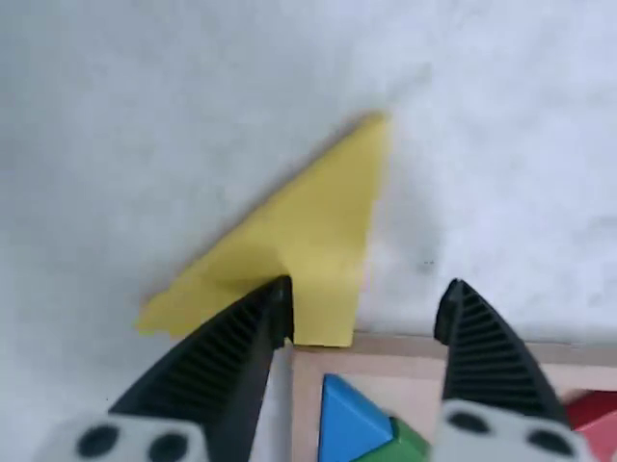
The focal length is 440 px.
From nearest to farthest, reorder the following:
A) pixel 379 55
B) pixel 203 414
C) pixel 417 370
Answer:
pixel 203 414, pixel 379 55, pixel 417 370

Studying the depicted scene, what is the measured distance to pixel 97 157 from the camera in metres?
0.144

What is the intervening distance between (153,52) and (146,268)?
0.250 feet

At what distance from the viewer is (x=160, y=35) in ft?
0.409

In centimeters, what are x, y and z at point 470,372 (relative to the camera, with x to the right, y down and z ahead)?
(3.5, 3.1, 9.1)

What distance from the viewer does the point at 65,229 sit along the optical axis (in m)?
0.157

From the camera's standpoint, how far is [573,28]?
119 mm

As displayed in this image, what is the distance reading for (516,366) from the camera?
9.2 centimetres

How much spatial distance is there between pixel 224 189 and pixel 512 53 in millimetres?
95

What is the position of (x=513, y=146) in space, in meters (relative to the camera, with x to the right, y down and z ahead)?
(0.064, -0.024, 0.135)

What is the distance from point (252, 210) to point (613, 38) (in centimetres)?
11.7

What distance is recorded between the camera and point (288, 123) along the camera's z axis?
135 mm

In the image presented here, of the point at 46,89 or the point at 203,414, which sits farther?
the point at 46,89

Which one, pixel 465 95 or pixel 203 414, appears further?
pixel 465 95

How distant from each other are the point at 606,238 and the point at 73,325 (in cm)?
20.0

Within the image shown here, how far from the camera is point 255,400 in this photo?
107mm

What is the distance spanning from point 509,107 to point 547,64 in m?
0.014

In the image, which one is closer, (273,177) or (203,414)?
(203,414)

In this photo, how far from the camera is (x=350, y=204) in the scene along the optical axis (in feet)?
0.469

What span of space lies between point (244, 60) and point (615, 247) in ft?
0.443

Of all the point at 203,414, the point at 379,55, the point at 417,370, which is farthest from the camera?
the point at 417,370

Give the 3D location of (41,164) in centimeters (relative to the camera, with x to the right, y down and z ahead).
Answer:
(-8.7, -2.0, 14.6)

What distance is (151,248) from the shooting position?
0.519 ft
